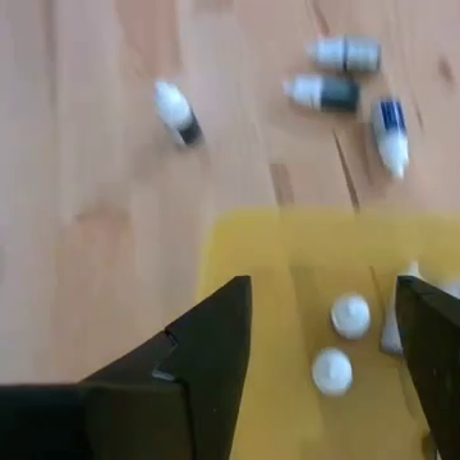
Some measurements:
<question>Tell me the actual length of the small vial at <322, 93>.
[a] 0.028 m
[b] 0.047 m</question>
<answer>b</answer>
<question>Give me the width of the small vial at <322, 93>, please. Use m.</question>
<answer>0.019 m.</answer>
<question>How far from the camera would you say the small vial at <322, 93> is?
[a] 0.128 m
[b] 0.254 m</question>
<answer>b</answer>
